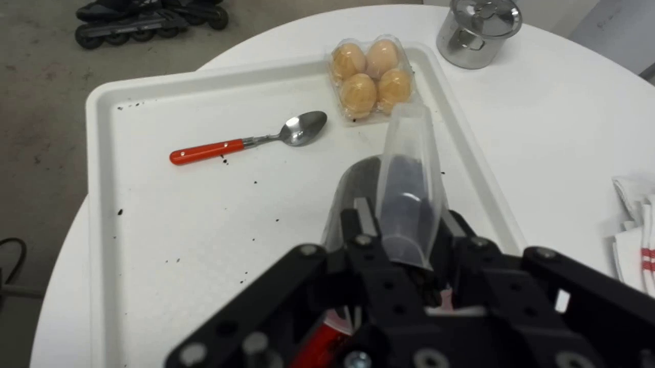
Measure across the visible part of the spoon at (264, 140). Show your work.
Physical size ≈ 17.9 cm
Edges: (182, 164), (326, 123)
Size in the image = √((326 − 182)² + (164 − 123)²) = 150 px
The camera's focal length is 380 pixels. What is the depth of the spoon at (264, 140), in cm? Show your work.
Distance = focal length × physical size / size in the image = 380 × 17.9 / 150 = 45.3 cm
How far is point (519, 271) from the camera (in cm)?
10.5
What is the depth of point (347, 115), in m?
0.47
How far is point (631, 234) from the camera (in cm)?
44.5
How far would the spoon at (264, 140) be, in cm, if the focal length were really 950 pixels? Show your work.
Distance = focal length × physical size / size in the image = 950 × 17.9 / 150 = 113.4 cm
